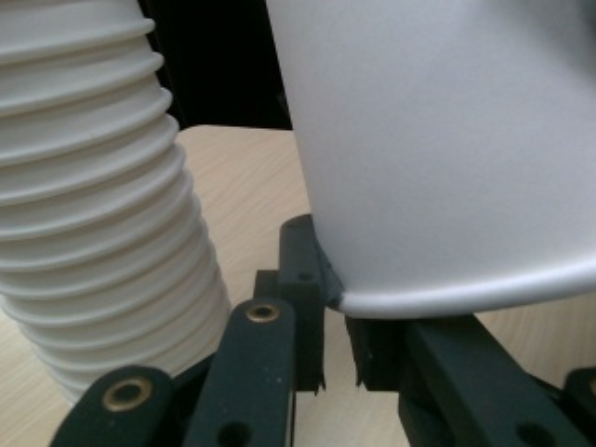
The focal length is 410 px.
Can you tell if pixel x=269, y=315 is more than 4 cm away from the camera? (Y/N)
Y
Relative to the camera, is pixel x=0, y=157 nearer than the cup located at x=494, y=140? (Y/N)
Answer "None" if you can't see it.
N
